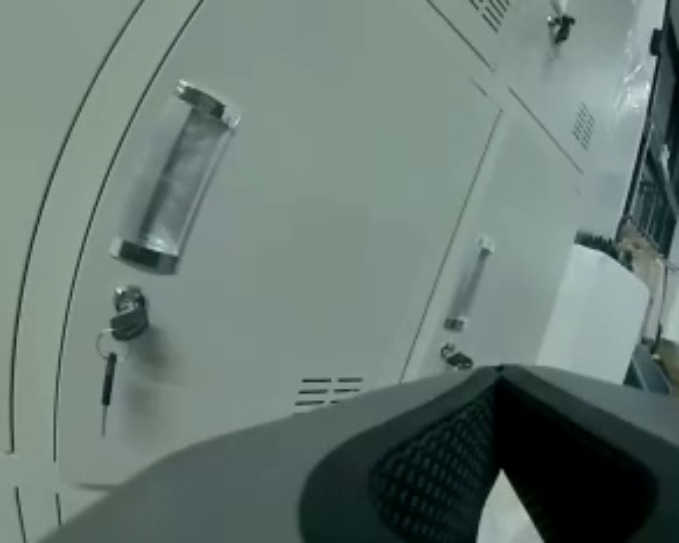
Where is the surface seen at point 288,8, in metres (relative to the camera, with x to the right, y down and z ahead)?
(-0.050, -0.178, 0.218)

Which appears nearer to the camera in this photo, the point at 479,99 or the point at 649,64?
the point at 479,99

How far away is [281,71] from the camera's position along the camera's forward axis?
0.232 meters

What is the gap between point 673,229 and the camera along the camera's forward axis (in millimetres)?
3602

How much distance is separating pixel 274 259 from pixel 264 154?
0.245 ft

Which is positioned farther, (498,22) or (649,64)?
(649,64)

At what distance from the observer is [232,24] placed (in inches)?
8.22

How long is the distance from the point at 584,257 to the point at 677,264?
528.0 cm

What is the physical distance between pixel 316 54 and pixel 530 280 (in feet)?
1.346

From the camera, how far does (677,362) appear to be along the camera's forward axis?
306.4 centimetres

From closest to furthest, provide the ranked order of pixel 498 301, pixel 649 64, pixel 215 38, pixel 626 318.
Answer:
pixel 215 38 < pixel 498 301 < pixel 626 318 < pixel 649 64

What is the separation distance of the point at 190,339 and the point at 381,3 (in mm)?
292

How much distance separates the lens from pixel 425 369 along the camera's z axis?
394 millimetres

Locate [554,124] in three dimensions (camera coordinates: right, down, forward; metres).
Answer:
(0.286, -0.202, 0.395)

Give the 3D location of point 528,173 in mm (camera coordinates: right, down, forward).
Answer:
(237, -124, 396)

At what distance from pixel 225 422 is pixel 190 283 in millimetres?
119

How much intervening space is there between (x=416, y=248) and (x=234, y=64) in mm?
219

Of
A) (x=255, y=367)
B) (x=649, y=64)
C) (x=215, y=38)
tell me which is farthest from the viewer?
(x=649, y=64)

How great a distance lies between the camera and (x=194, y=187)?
233 millimetres

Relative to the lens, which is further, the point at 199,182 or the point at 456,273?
the point at 456,273

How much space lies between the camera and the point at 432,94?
294mm

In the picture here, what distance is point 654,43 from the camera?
4.450 ft

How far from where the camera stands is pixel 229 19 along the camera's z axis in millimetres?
207
